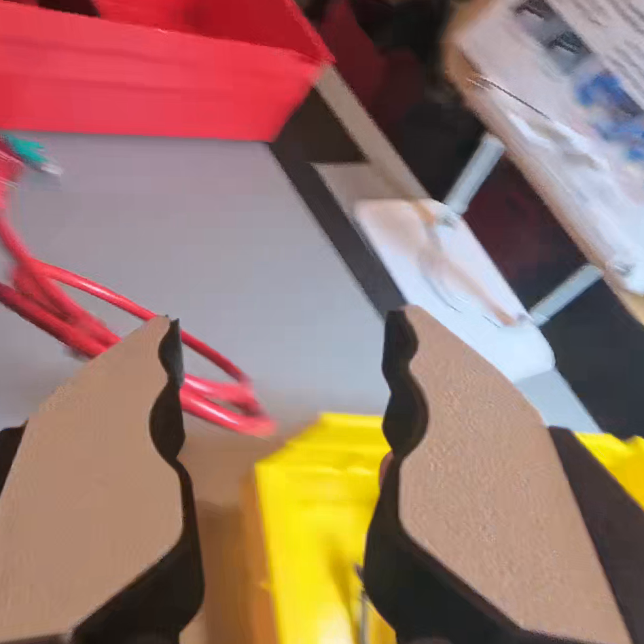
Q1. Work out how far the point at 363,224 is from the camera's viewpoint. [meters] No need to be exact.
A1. 0.56

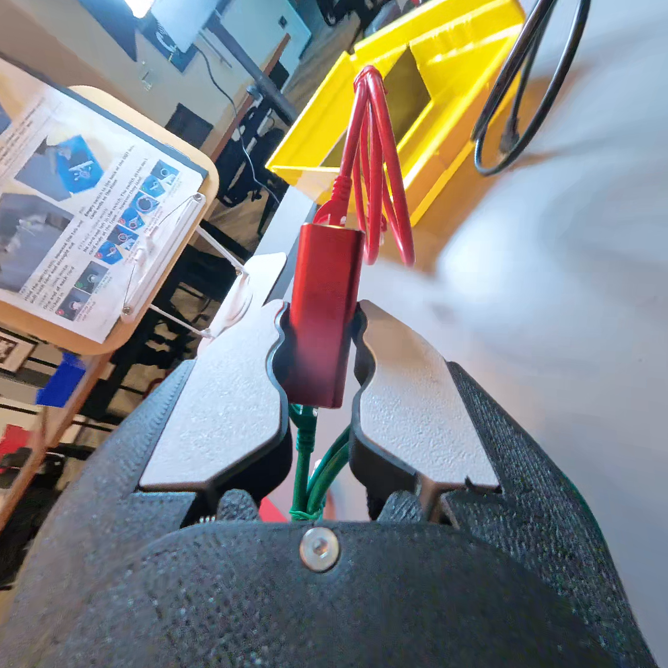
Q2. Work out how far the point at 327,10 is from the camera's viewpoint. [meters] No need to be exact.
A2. 2.87

